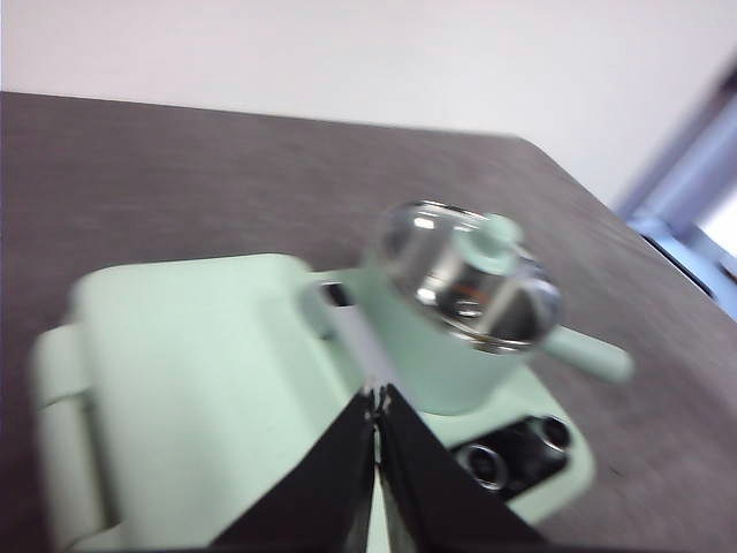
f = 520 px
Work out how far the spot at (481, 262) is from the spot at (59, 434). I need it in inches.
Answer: 11.0 in
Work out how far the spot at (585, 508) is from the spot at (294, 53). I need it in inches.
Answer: 25.3 in
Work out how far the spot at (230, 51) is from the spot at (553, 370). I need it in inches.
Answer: 21.9 in
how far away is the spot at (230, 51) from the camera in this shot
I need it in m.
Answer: 0.671 m
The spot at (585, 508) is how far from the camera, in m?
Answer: 0.460 m
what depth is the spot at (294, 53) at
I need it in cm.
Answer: 71.7 cm
